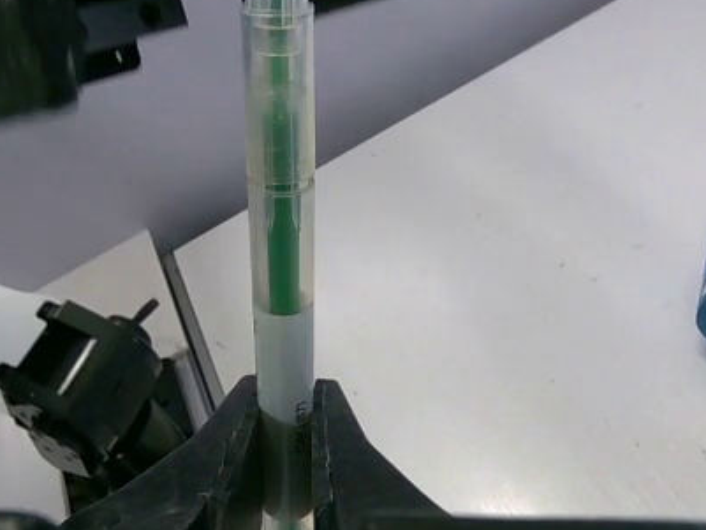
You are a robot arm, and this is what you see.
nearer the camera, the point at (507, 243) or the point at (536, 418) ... point at (536, 418)
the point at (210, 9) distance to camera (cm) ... 61.3
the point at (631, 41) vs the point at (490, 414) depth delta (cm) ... 22.5
